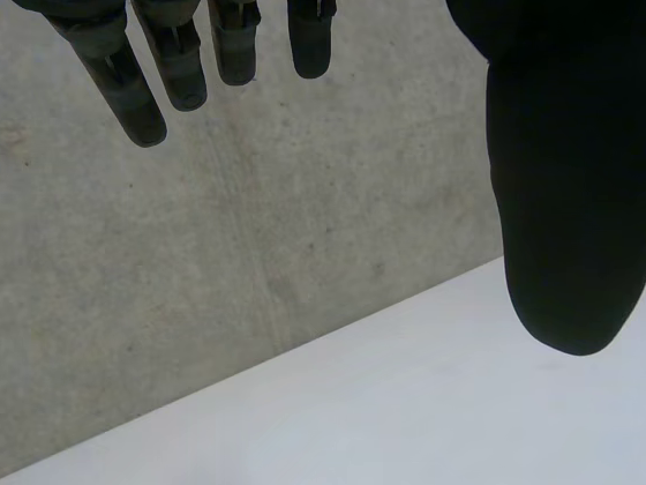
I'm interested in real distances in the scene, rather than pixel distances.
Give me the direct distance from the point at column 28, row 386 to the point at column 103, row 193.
10.7 in

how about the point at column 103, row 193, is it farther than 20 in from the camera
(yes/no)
yes

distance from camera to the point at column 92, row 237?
24.0 in

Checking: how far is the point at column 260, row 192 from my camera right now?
27.7 in

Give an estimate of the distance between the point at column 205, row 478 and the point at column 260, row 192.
15.7 in

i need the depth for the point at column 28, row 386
23.2 in

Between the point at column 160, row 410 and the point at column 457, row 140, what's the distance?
27.2 in

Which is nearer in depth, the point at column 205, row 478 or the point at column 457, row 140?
the point at column 205, row 478

